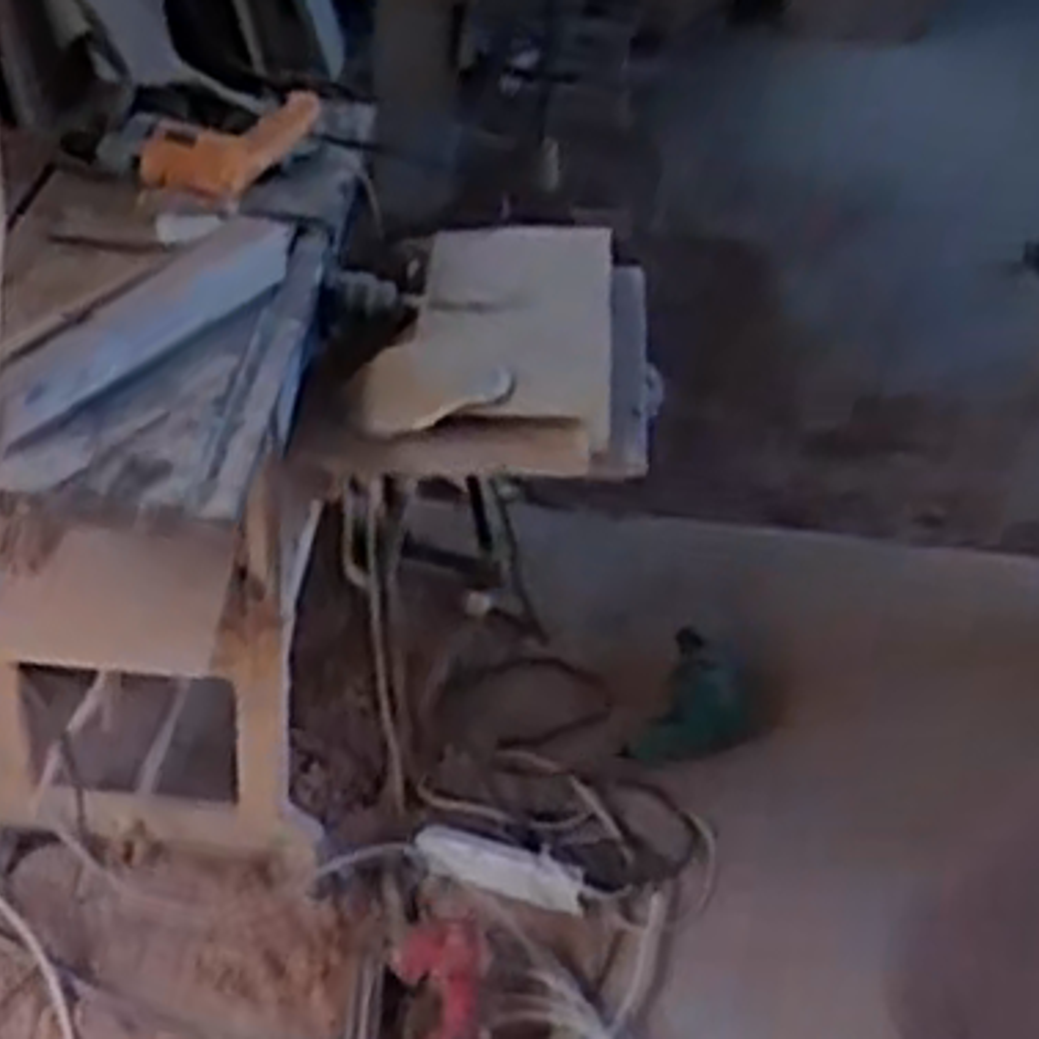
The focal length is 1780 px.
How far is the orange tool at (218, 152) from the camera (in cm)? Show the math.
Opposite edges: (137, 167), (315, 123)
True span across the line of sight ≈ 17.0 cm
Apparent span = sqrt((315 - 137)^2 + (167 - 123)^2) = 183 px
Distance = focal length * true span / apparent span = 1780 * 17.0 / 183 = 165.4 cm
